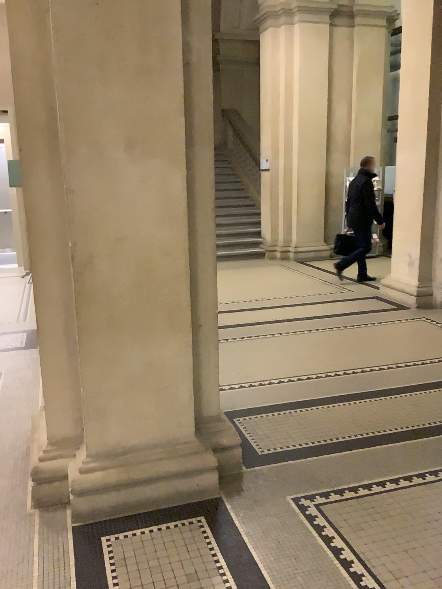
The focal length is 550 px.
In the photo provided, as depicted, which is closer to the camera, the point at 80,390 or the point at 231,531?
the point at 231,531

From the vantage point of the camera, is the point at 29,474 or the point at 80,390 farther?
the point at 29,474

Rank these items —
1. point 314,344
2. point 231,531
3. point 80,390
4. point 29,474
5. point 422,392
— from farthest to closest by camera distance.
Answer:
point 314,344, point 422,392, point 29,474, point 80,390, point 231,531

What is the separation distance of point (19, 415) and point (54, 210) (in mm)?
1792

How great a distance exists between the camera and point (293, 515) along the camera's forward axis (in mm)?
2562

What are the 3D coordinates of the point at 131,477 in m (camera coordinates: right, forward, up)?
(-0.42, 2.61, -0.87)

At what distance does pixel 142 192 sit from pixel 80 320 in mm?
653

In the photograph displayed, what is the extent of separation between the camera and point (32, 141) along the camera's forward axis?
7.89ft

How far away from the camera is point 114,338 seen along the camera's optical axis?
2532 mm

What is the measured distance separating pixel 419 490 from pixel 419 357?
2032 mm

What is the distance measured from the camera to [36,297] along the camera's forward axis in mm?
2570

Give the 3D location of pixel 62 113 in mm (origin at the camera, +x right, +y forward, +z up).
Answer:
(-666, 2273, 762)

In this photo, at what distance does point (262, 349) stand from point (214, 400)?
2002 mm

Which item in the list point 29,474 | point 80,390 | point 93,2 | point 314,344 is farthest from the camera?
point 314,344

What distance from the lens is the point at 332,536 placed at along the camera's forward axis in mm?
2412

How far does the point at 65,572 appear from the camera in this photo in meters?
2.23

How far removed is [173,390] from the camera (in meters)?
2.69

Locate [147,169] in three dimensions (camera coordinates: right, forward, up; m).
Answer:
(-0.33, 2.44, 0.56)

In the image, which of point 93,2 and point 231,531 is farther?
point 231,531

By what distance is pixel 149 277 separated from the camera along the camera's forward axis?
99.7 inches

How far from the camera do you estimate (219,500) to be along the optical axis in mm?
2701

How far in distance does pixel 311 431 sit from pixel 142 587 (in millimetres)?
1554

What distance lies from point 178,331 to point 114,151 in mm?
887
